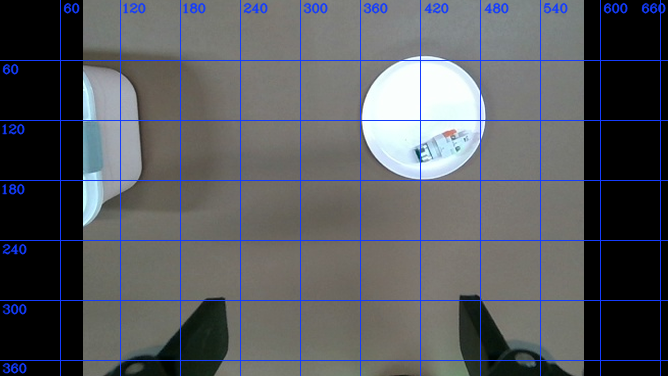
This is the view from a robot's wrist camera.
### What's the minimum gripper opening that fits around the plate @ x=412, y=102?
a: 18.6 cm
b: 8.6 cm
a: 18.6 cm

